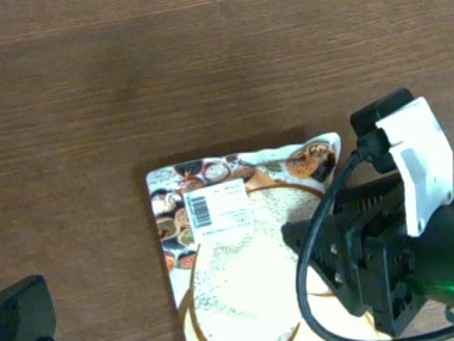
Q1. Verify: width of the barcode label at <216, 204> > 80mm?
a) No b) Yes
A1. a

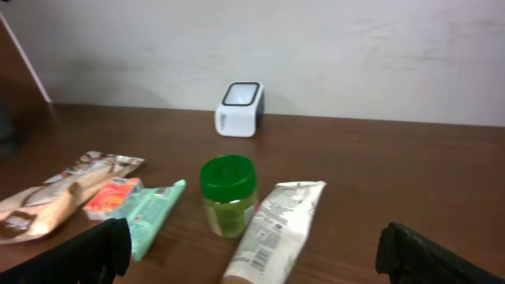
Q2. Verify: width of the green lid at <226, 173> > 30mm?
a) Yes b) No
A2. a

